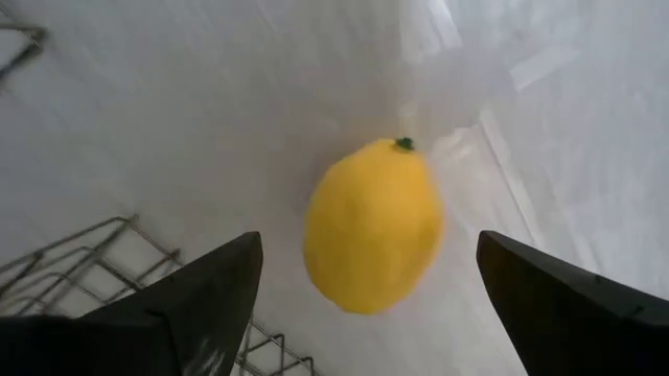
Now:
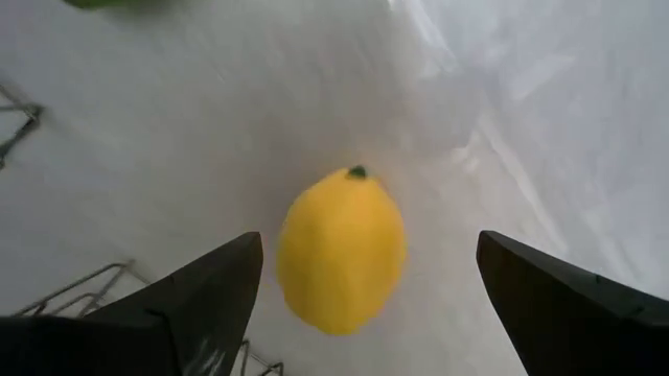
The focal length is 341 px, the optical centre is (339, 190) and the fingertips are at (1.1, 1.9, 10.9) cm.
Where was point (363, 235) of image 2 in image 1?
[409, 213]
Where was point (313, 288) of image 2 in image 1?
[351, 267]
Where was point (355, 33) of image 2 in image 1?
out of view
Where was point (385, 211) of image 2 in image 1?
[431, 188]
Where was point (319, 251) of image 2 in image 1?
[359, 228]
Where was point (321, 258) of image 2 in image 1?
[361, 236]
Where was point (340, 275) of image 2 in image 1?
[382, 256]
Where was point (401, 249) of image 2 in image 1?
[441, 231]
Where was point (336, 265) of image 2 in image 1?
[377, 245]
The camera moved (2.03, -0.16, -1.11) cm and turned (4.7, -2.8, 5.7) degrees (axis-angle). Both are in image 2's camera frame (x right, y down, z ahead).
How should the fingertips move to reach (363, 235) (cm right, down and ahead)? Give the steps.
Match in image 1: (409, 213)
Lens distortion: small
With the camera's turn undone = (409, 213) rotated by (-4.7, 2.8, -5.7) degrees = (431, 234)
Disparity in x = 431 - 363 = 68 px
Pixels from centre = 431 - 339 = 92 px
Depth = (focal length * move right - pixels from centre * move ahead) / disparity = (341 * 2.03 - 92 * (-1.11)) / 68 = (692.23 - (-102.12)) / 68 = 794.35 / 68 = 11.7 cm
Right of the camera = (x - centre x) * depth / focal length = (363 - 339) * 11.7 / 341 = 0.8 cm
Down from the camera = (y - centre y) * depth / focal length = (235 - 190) * 11.7 / 341 = 1.5 cm
Offset = (right, down, depth) - fingertips = (0.8, 1.5, 11.7) - (1.1, 1.9, 10.9) = (-0.3, -0.4, 0.8) cm
Would closing now pinch that exact spot? maybe
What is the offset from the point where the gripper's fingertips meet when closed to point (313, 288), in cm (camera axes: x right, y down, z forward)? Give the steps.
Match in image 1: (351, 267)
Lens distortion: small
With the camera's turn undone = (351, 267) rotated by (-4.7, 2.8, -5.7) degrees = (377, 295)
Disparity in x = 377 - 313 = 64 px
Pixels from centre = 377 - 339 = 38 px
Depth = (focal length * move right - pixels from centre * move ahead) / disparity = (341 * 2.03 - 38 * (-1.11)) / 64 = (692.23 - (-42.18)) / 64 = 734.41 / 64 = 11.5 cm
Right of the camera = (x - centre x) * depth / focal length = (313 - 339) * 11.5 / 341 = -0.9 cm
Down from the camera = (y - centre y) * depth / focal length = (288 - 190) * 11.5 / 341 = 3.3 cm
Offset = (right, down, depth) - fingertips = (-0.9, 3.3, 11.5) - (1.1, 1.9, 10.9) = (-2.0, 1.4, 0.6) cm
Would closing now pinch that exact spot? maybe
